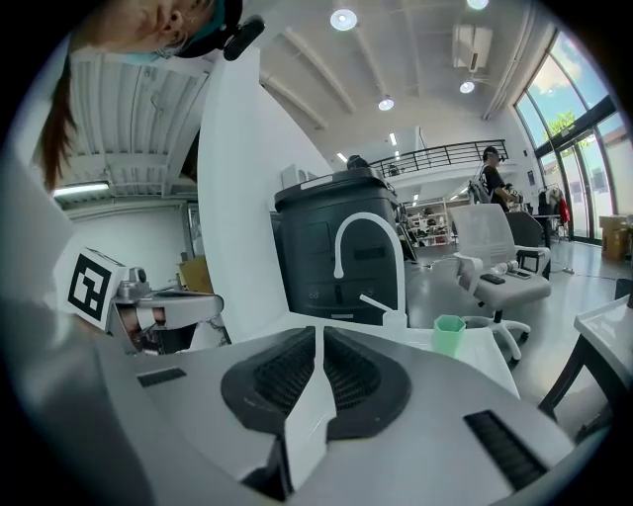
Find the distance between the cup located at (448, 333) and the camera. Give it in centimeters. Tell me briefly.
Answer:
The camera sees the cup located at (448, 333) at a depth of 23.3 centimeters.
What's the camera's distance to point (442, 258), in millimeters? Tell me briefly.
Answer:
The range from the camera to point (442, 258) is 2727 millimeters.
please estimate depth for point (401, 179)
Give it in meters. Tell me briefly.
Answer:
The distance from the camera to point (401, 179) is 4.525 meters.
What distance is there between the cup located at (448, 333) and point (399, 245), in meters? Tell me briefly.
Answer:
The Euclidean distance from the cup located at (448, 333) to point (399, 245) measures 0.220 meters.
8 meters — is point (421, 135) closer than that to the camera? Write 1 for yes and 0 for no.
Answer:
1
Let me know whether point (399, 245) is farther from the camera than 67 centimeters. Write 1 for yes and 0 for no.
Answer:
0
